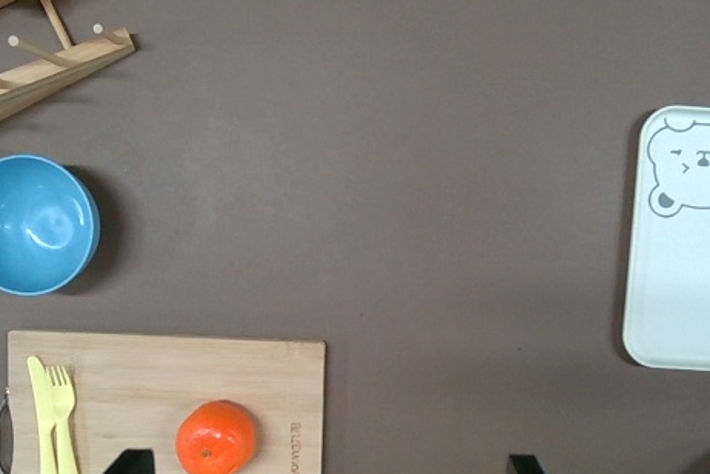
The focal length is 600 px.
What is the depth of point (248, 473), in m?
0.62
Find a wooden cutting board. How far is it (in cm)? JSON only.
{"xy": [137, 382], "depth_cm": 61.4}
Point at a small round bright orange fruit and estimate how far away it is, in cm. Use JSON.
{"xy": [218, 436], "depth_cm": 55.9}
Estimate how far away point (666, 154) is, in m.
0.60
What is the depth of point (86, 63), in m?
0.59
